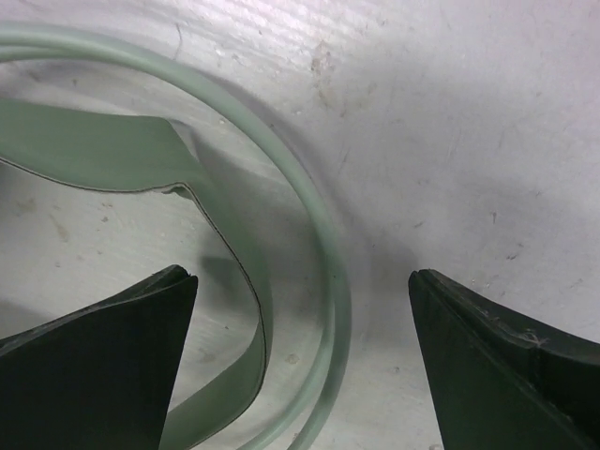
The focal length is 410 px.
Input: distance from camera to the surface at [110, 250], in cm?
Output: Depth: 16.5 centimetres.
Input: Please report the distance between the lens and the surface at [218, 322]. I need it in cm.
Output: Estimated at 17.1 centimetres.
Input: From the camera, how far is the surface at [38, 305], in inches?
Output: Roughly 7.0 inches.
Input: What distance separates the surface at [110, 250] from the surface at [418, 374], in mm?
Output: ~137 millimetres
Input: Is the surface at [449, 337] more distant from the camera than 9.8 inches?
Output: no
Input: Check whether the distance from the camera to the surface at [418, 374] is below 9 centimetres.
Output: no
